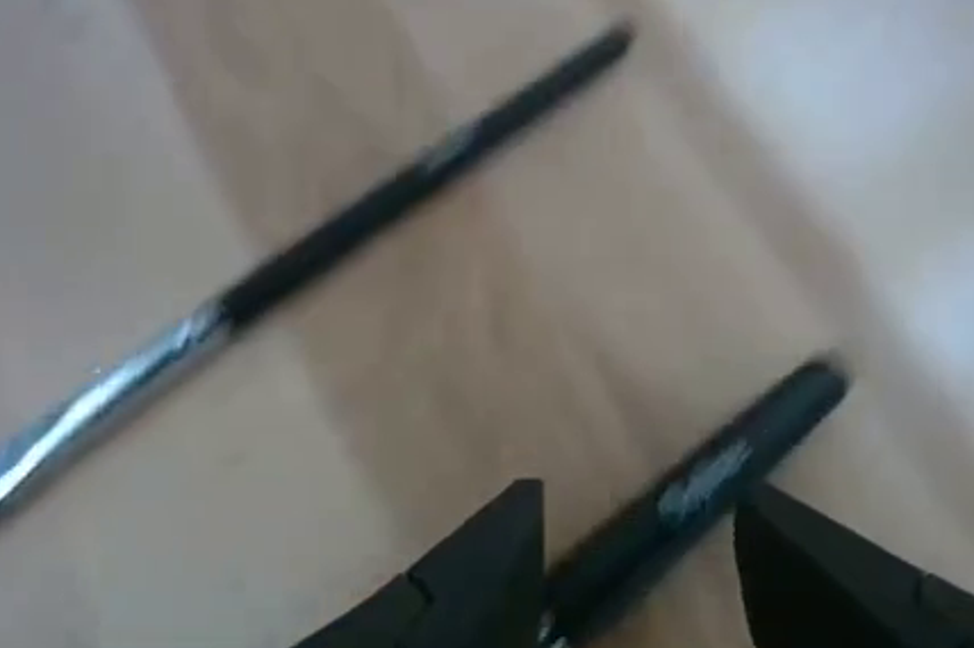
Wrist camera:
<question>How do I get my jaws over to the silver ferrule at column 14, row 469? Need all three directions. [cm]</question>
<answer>9.8 to the left, 0.5 up, 0.6 forward</answer>
